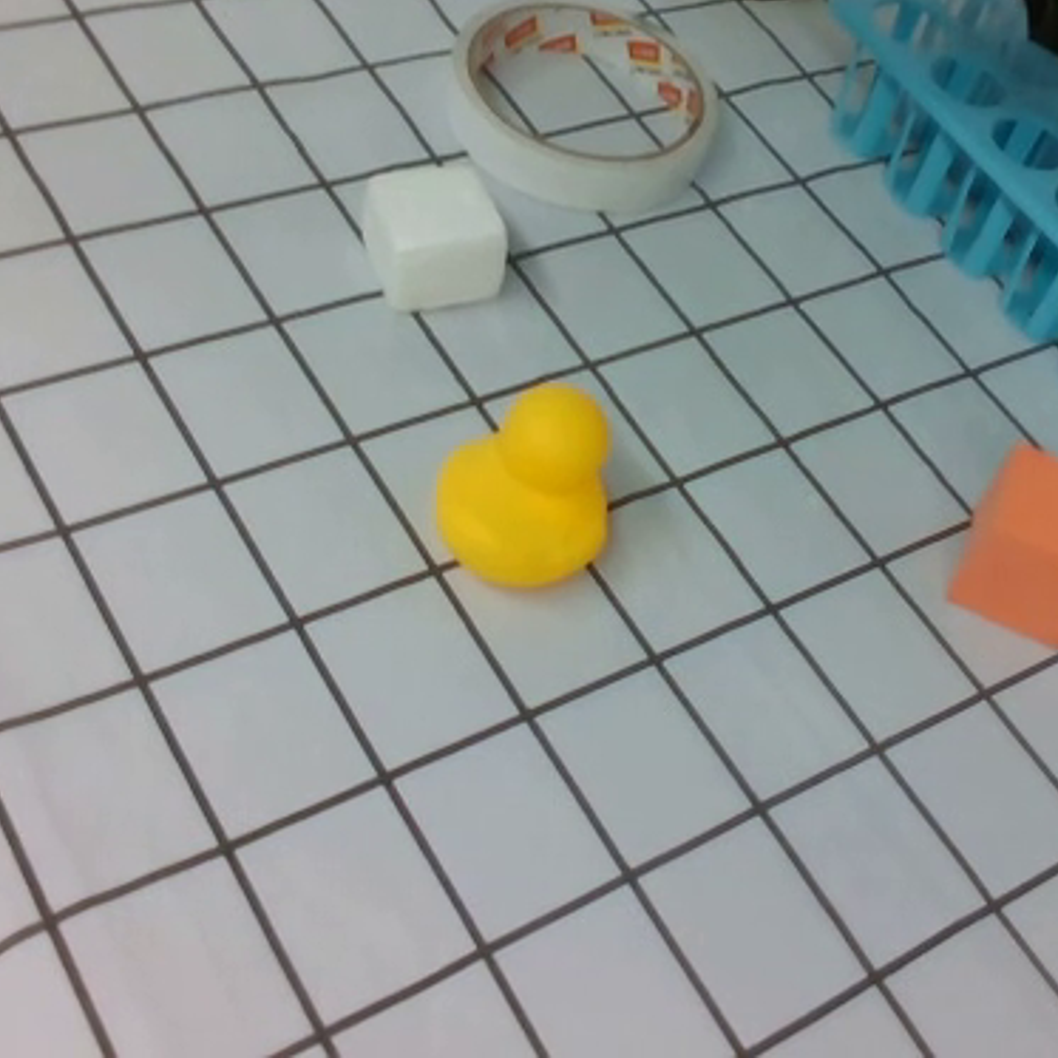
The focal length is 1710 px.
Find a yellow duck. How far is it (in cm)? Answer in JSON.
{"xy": [523, 497], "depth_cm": 44.8}
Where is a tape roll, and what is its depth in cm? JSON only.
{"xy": [529, 29], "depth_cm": 61.6}
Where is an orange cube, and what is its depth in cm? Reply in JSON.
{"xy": [1045, 546], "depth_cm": 46.0}
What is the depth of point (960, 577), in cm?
48.3
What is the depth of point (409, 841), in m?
0.402
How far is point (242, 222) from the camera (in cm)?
53.0
